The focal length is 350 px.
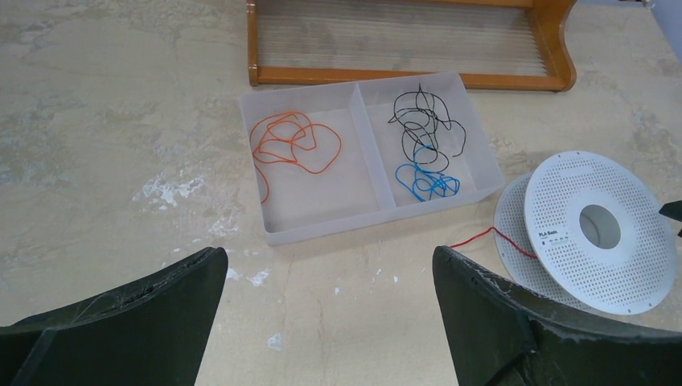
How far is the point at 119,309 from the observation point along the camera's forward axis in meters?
0.079

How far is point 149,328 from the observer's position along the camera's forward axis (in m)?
0.090

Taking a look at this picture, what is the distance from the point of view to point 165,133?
423 millimetres

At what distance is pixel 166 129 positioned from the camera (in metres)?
0.426

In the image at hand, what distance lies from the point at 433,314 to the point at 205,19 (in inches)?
19.88

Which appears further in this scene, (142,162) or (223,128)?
(223,128)

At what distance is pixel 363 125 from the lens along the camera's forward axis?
43.8 centimetres

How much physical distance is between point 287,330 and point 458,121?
351 mm

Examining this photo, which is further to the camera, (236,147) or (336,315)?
(236,147)

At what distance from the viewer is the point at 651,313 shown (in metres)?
0.452

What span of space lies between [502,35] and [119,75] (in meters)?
0.589

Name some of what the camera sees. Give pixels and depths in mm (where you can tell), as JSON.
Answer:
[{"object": "thin red cable", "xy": [491, 231]}, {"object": "grey-white perforated spool", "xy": [563, 201], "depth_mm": 408}, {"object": "black cable", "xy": [422, 125]}, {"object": "translucent two-compartment tray", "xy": [347, 193], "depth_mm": 435}]

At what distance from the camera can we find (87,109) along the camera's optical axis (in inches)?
16.41

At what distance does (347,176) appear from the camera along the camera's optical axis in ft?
1.450

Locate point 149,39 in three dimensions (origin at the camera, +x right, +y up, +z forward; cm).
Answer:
(-26.9, 21.4, 46.6)

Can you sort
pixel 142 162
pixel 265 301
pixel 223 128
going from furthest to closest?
pixel 223 128, pixel 142 162, pixel 265 301

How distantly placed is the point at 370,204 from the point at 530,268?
0.736 feet

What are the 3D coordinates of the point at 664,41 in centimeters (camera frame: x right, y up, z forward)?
(61.2, 29.7, 65.9)
